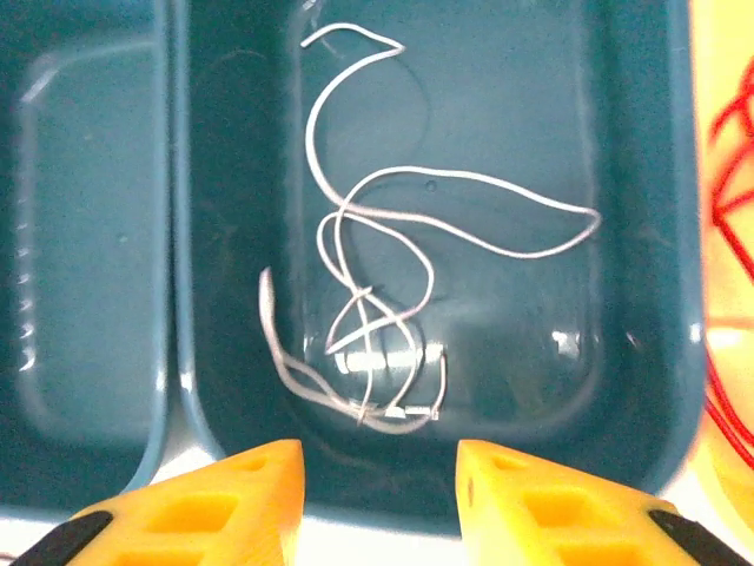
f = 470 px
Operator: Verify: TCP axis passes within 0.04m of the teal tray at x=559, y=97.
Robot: No
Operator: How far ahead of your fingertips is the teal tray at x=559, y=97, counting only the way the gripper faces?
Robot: 0.135m
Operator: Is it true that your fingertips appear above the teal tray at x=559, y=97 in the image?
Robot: No
